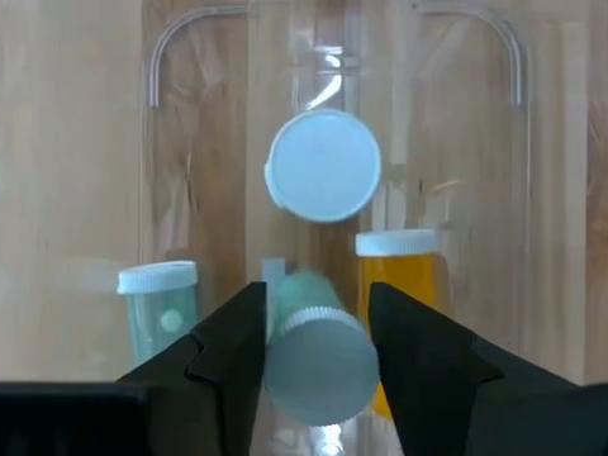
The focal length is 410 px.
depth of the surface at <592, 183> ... 0.163 meters.
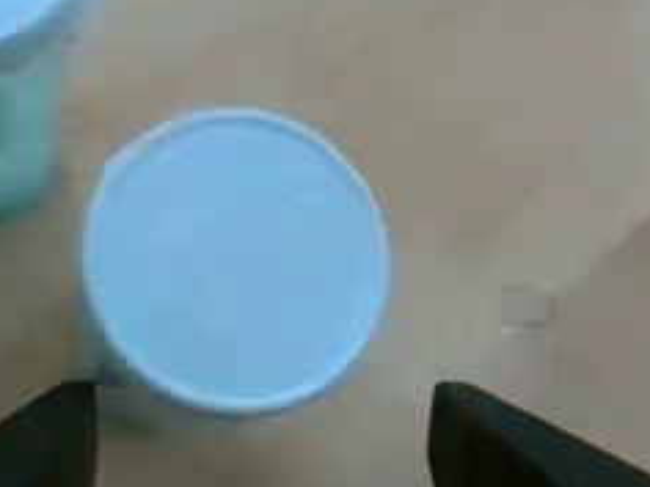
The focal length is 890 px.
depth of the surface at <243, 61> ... 0.145 meters.
